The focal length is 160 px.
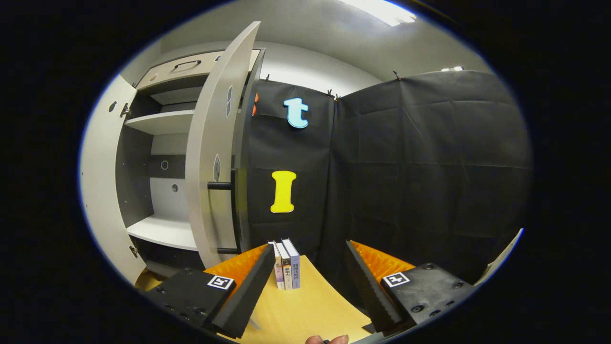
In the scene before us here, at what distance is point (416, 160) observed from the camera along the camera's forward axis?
0.665 metres

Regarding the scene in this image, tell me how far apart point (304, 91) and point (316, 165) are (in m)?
0.752

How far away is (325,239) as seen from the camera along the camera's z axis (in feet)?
3.957

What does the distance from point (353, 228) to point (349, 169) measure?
0.476 metres

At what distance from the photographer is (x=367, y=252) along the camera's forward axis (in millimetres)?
109

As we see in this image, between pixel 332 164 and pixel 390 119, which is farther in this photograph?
pixel 332 164

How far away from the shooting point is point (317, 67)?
1423mm

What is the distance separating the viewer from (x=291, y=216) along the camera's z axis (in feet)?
3.772

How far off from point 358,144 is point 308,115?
49.2 centimetres

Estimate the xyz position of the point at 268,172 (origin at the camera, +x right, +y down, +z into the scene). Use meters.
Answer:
(-0.265, -0.028, 1.060)

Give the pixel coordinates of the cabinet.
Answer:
[158,157]

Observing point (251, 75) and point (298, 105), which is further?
point (298, 105)

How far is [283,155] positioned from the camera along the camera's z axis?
1.100 m

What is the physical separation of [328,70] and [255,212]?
1976 mm

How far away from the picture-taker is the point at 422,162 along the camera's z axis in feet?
2.080

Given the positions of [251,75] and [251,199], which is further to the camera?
[251,199]

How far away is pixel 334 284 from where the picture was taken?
101.3 centimetres

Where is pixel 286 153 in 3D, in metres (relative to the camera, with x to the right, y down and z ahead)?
(-0.149, -0.185, 1.108)
